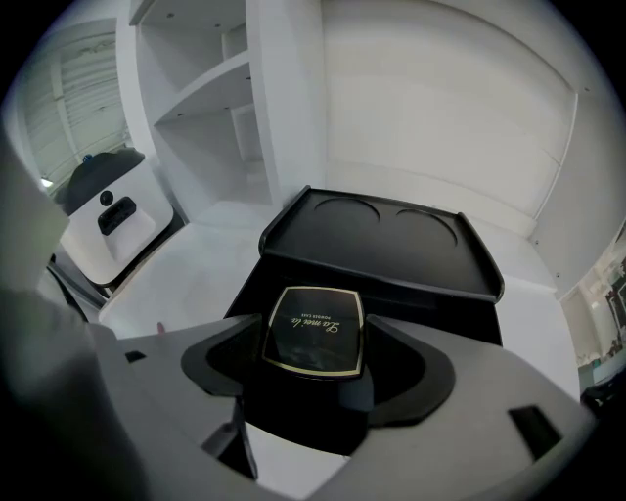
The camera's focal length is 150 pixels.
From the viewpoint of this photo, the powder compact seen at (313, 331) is 4 inches away.
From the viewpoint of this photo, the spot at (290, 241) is 6 inches away.
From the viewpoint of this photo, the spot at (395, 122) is 9 inches away.
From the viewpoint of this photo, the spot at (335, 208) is 7 inches away.
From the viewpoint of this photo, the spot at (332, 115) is 10 inches away.
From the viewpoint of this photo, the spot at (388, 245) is 5 inches away.
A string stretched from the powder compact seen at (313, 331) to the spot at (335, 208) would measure 6 inches.
